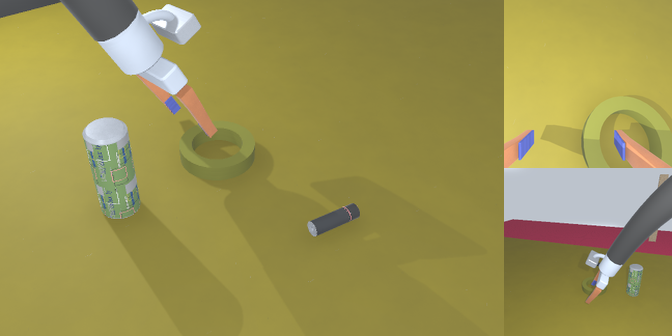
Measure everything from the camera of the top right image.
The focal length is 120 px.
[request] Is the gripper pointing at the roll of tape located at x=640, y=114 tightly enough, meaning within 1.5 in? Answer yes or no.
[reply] No.
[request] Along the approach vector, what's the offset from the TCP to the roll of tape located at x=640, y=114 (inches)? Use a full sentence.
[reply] Ignoring sideways offset, the roll of tape located at x=640, y=114 is ahead of the fingertips along the approach axis by 0.9 in.
